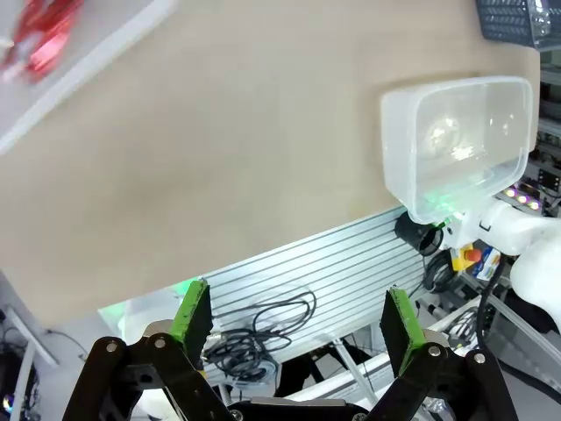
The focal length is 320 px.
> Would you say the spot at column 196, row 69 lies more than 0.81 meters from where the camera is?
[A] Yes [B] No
[B]
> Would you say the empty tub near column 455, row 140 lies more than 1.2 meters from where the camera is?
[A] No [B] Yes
[A]
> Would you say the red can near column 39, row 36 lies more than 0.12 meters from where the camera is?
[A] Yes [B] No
[A]
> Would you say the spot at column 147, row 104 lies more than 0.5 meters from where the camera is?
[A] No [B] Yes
[A]
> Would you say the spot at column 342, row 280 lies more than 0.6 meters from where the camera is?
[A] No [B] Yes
[B]
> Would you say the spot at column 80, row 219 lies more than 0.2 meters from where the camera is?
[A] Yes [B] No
[A]
